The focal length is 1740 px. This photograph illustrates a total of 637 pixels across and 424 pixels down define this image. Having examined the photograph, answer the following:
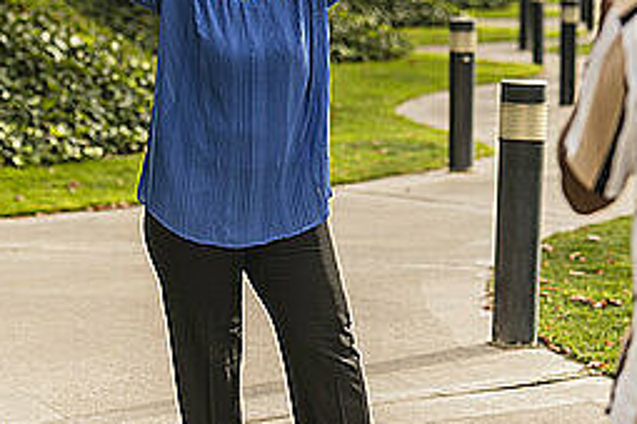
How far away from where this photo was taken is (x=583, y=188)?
258cm

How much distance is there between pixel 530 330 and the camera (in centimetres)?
664

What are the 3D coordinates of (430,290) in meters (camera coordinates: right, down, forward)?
(0.49, 0.34, 7.65)

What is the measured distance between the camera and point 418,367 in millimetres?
6322

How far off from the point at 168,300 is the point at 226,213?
0.34m

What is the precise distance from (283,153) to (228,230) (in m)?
0.23

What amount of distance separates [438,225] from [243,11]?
5.37 m

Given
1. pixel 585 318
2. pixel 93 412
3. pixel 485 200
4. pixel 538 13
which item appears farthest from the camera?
pixel 538 13

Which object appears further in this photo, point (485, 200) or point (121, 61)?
point (121, 61)

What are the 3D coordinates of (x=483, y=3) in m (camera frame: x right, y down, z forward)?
(3.38, -4.28, 35.48)

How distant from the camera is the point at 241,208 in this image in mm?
4198

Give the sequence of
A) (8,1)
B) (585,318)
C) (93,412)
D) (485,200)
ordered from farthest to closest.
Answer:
1. (8,1)
2. (485,200)
3. (585,318)
4. (93,412)

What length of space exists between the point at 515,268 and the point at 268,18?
2.64m

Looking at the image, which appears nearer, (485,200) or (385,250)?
(385,250)

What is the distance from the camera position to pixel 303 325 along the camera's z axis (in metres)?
4.34

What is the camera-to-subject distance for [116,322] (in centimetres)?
700

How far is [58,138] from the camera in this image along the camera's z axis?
11495 mm

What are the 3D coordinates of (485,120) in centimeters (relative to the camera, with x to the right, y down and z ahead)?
(143, -78, 1482)

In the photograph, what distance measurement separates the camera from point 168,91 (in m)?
4.20

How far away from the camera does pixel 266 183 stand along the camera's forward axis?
4.19 m

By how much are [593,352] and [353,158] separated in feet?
18.7

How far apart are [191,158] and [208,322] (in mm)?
456

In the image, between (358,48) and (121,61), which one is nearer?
(121,61)
